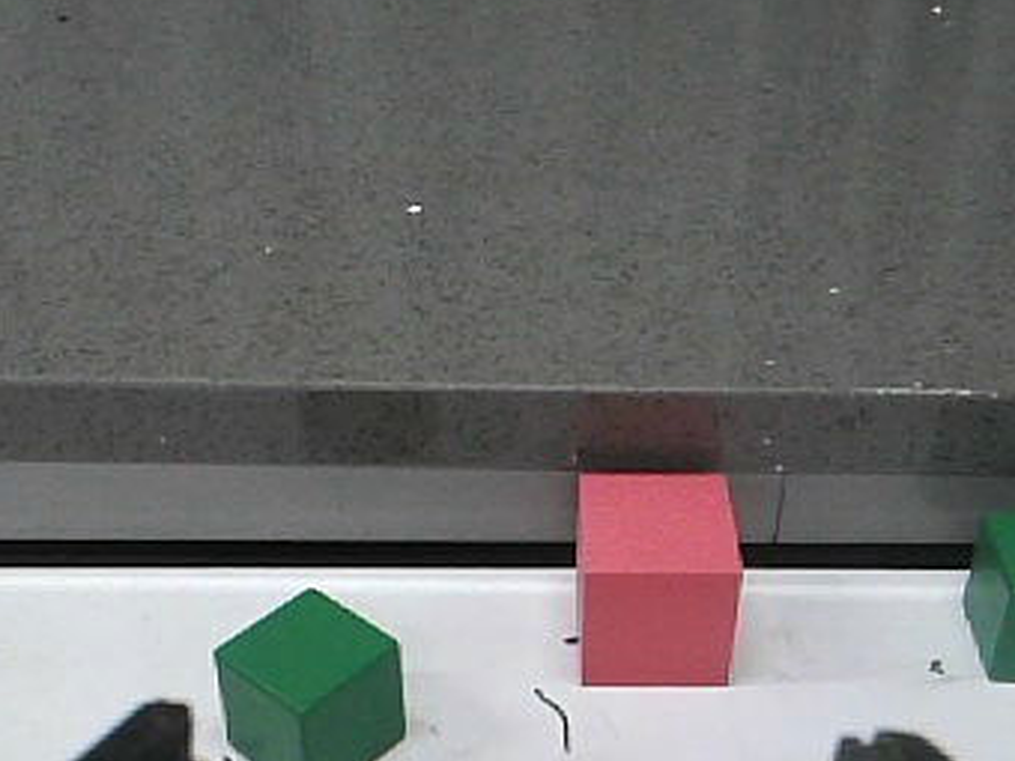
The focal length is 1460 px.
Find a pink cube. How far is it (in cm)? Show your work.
Pixel: (658, 547)
Edges: (659, 475), (659, 684)
Size in the image = 684 - 475 = 209 px
True size ~ 8.2 cm
Distance from the camera = focal length * true size / size in the image = 1460 * 8.2 / 209 = 57.3 cm
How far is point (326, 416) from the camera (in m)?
0.581
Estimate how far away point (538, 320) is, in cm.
61.1
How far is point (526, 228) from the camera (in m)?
0.677
